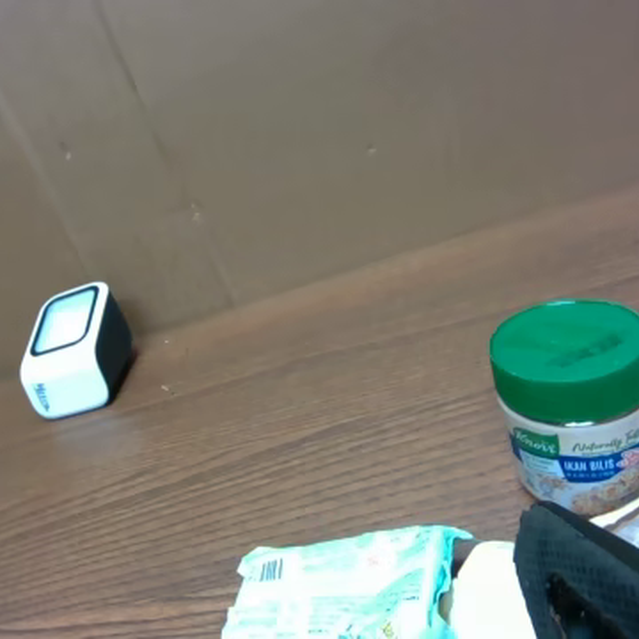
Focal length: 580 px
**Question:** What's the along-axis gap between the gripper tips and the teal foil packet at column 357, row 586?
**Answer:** About 11.4 cm.

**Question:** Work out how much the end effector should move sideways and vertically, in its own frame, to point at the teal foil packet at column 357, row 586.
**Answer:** Go 5.1 cm right and 14.7 cm down.

